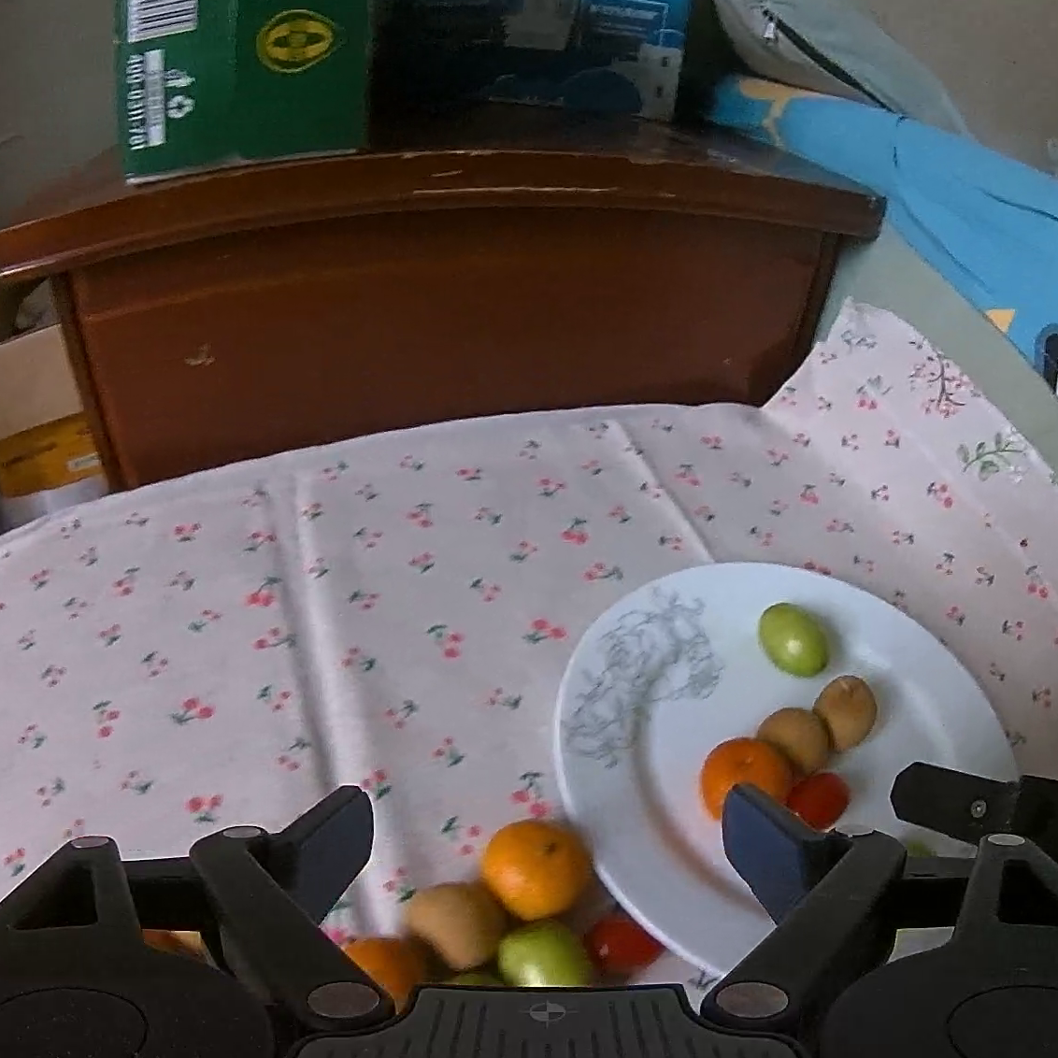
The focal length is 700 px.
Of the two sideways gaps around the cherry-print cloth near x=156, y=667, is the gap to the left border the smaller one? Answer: yes
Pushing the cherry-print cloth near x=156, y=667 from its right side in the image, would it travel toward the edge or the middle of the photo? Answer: the edge
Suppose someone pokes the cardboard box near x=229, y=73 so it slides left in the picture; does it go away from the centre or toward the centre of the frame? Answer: away from the centre
